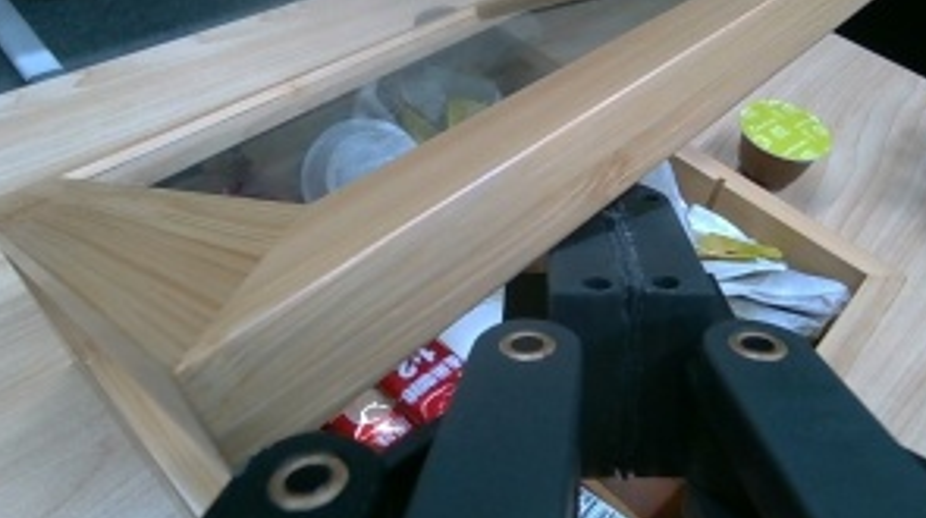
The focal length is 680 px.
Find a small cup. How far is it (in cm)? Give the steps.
Pixel: (786, 133)
Endpoints: (742, 145), (830, 145)
Apparent size = 830 − 742 = 88 px
Physical size ≈ 5.1 cm
Distance = focal length × physical size / apparent size = 680 × 5.1 / 88 = 39.4 cm
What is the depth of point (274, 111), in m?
0.274
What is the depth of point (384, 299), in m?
0.074
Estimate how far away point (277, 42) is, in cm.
44.6
